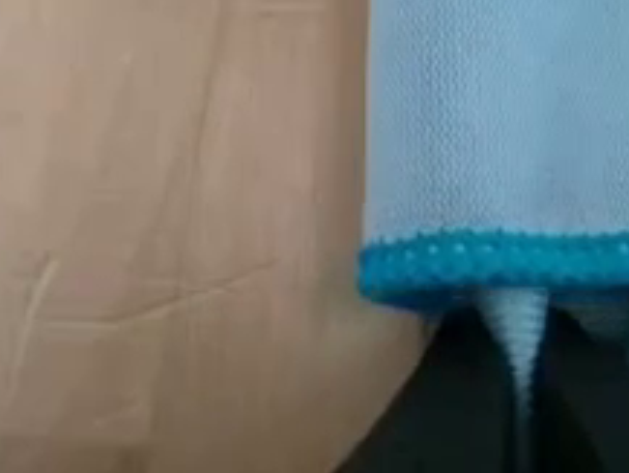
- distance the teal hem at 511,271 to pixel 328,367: 2.4 centimeters.
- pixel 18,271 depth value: 10.3 centimeters.
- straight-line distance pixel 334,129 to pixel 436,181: 1.5 centimeters.
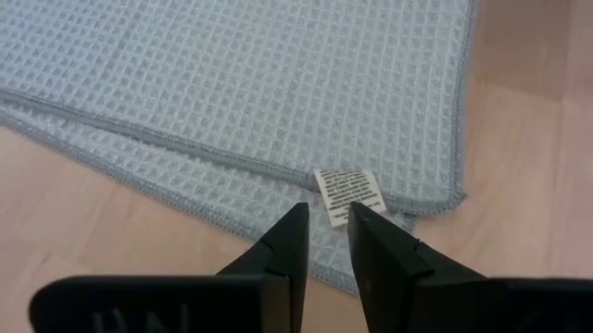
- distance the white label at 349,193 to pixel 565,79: 15.3 centimeters.
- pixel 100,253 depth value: 14.3 centimeters.
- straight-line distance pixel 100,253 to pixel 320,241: 10.6 centimeters.
